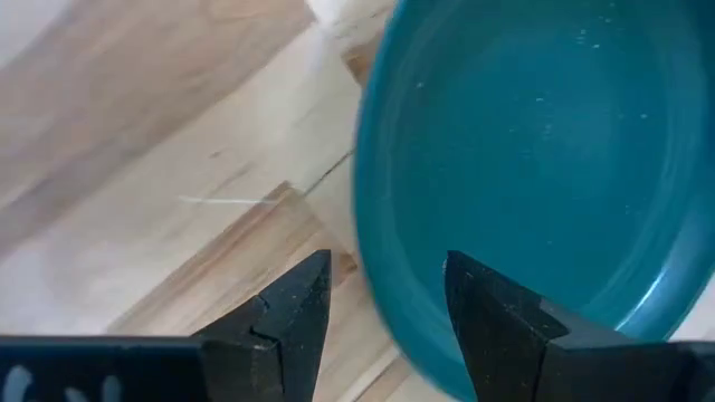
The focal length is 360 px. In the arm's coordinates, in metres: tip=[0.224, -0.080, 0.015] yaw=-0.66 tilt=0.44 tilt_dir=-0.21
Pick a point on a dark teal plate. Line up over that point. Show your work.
Dark teal plate: at (534, 166)
Going straight down, the gripper lands at: (363, 246)
Offset right in the picture: about 0.080 m
Offset up in the picture: about 0.027 m
Picture right, in the arm's axes = (cos(yaw), sin(yaw)) = (cos(-0.66), sin(-0.66)) = (0.790, -0.613)
Picture up, in the arm's axes = (-sin(yaw), cos(yaw)) = (0.613, 0.790)
Move = offset right * picture right + offset up * picture up = 0.080 * (0.790, -0.613) + 0.027 * (0.613, 0.790) = (0.080, -0.028) m
Target = tip + move = (0.224, -0.080) + (0.080, -0.028) = (0.304, -0.108) m
Distance to move = sqrt(0.080^2 + (-0.028)^2) = 0.085 m
Lined up to begin with (within 0.02 m)? 0.085 >= 0.02, so no
